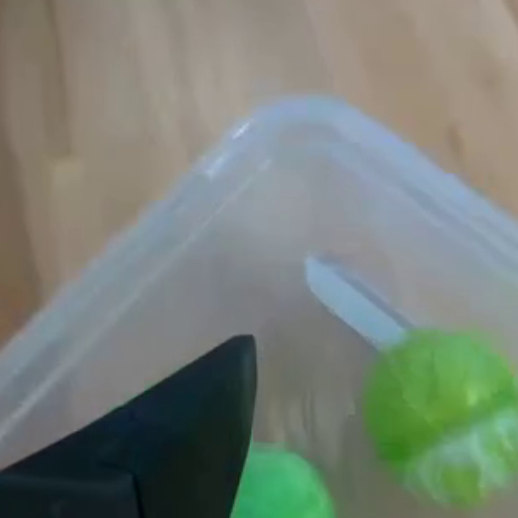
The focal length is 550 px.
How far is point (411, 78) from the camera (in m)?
0.247
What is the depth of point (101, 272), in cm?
23.0
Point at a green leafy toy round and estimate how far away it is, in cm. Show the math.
Location: (449, 425)
Endpoints: (395, 345), (504, 486)
Size in the image = √((504 − 395)² + (486 − 345)²) = 178 px
Real size ≈ 5.2 cm
Depth = focal length × real size ÷ size in the image = 550 × 5.2 ÷ 178 = 16.1 cm
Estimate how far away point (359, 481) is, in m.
0.194
